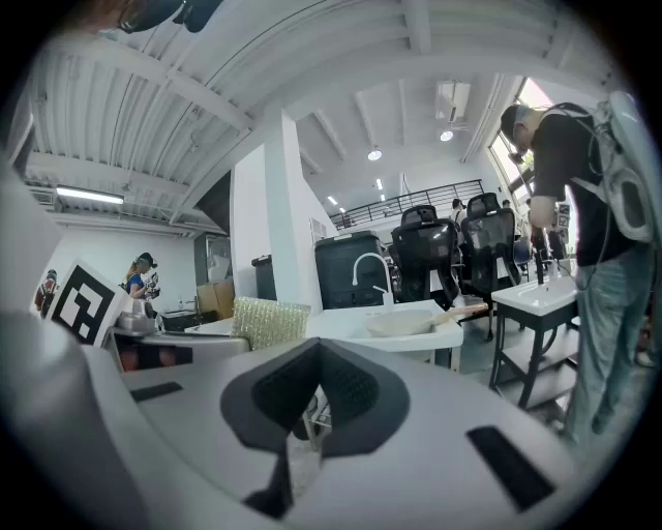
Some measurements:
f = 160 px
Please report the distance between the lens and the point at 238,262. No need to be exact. The depth is 160 centimeters.
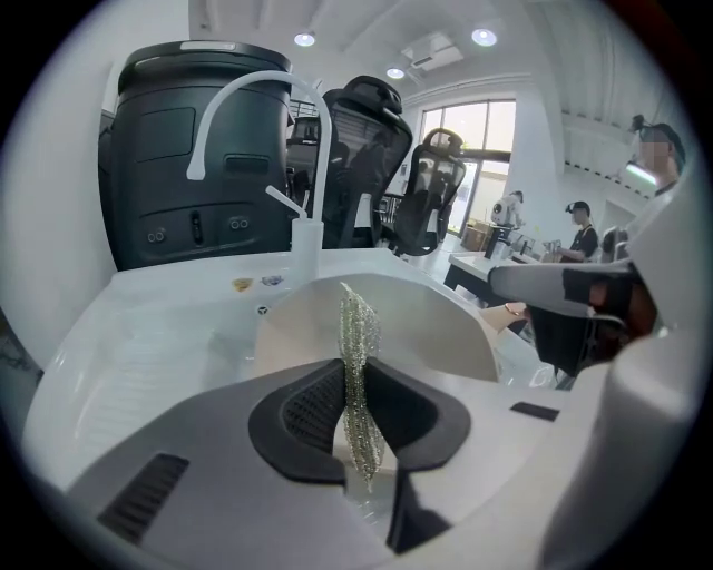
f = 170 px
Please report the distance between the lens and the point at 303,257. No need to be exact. The depth is 29 centimeters.
